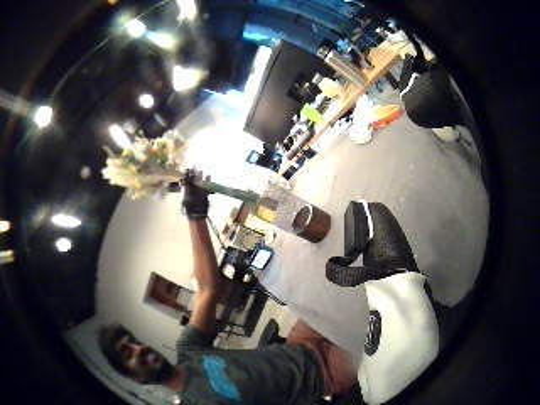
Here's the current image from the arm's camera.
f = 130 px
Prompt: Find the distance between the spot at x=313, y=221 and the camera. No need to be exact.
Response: 0.36 metres

